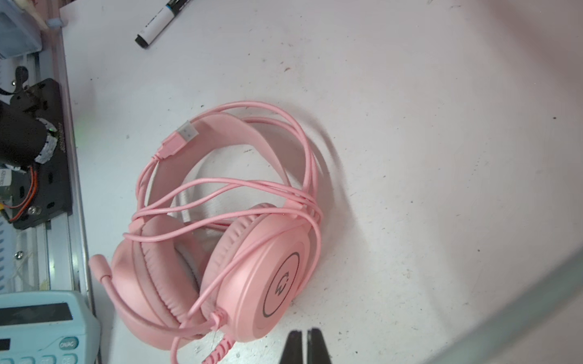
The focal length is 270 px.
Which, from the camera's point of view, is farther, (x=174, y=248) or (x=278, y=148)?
(x=278, y=148)

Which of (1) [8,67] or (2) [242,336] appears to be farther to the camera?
(1) [8,67]

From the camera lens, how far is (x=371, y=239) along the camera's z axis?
0.265 metres

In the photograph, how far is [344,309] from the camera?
0.823 feet

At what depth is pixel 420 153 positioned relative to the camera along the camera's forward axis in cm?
28.0

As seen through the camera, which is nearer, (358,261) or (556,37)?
(358,261)

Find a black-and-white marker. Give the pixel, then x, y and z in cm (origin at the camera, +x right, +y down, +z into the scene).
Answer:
(172, 8), at (-16.8, -23.2, 40.5)

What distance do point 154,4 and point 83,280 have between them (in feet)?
1.232

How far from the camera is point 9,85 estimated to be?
436mm

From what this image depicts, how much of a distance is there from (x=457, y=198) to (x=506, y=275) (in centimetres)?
7.5

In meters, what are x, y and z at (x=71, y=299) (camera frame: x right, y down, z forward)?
(-0.206, 0.105, 0.267)

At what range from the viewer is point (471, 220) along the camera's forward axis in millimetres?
251

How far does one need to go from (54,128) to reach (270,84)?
0.962ft

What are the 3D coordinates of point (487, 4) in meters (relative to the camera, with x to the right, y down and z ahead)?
(0.234, -0.198, 0.317)

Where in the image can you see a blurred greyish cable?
[522,304]

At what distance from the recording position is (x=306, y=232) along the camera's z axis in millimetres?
223

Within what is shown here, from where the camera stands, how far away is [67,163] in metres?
0.371

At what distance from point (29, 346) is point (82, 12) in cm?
45.4

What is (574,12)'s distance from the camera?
29.2 cm
